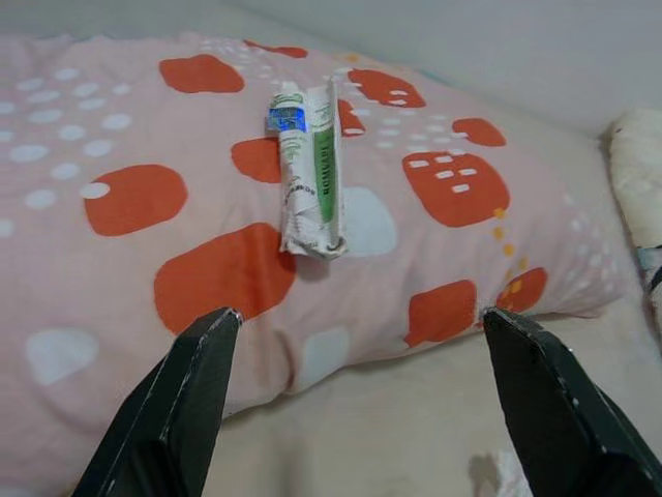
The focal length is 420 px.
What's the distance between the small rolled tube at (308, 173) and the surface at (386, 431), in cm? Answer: 19.1 centimeters
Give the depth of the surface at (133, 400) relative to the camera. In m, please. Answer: 0.074 meters
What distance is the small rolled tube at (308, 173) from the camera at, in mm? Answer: 249 millimeters
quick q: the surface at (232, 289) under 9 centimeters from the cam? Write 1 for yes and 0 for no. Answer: 0
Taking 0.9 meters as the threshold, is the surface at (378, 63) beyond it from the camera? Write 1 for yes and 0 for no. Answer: 0
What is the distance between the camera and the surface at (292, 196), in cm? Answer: 23.4 centimeters
